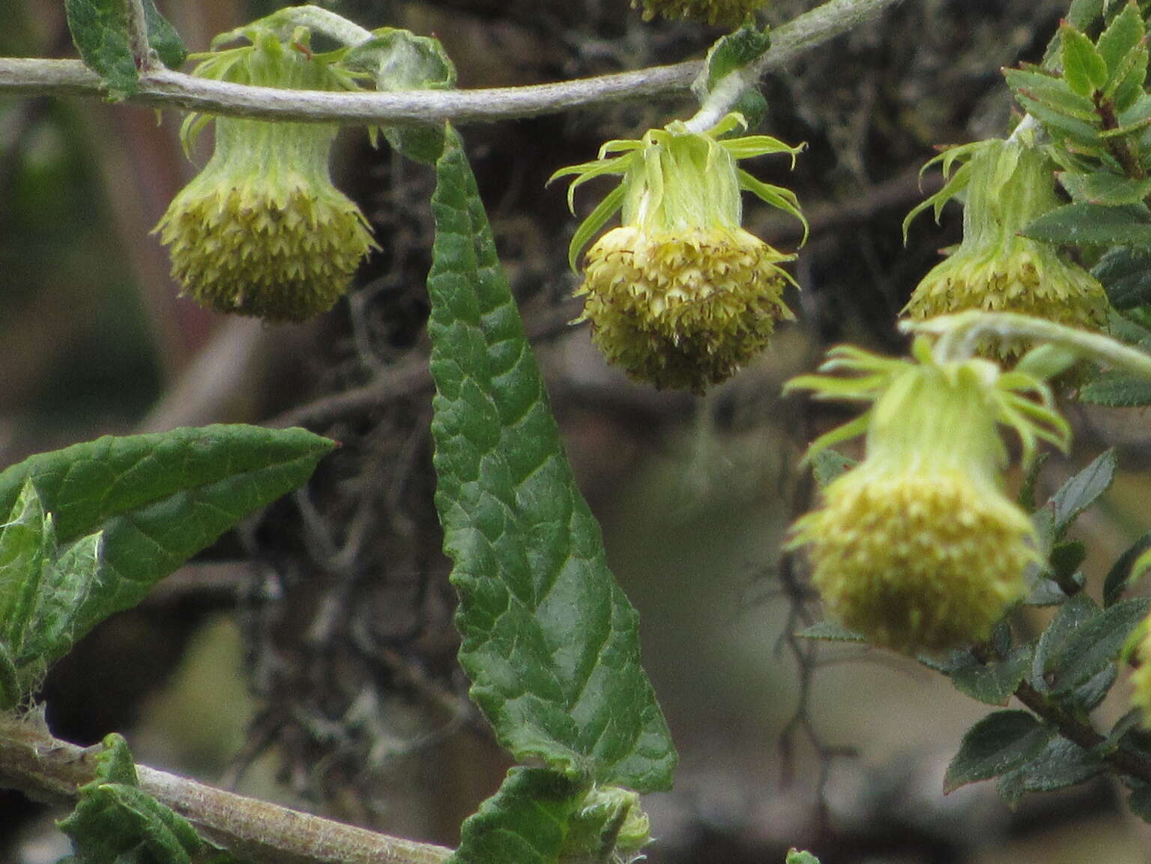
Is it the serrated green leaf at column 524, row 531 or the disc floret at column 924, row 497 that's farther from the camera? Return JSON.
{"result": "serrated green leaf"}
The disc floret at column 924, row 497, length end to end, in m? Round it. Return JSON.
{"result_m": 0.02}
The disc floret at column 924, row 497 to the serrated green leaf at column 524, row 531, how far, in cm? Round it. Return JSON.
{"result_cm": 4}
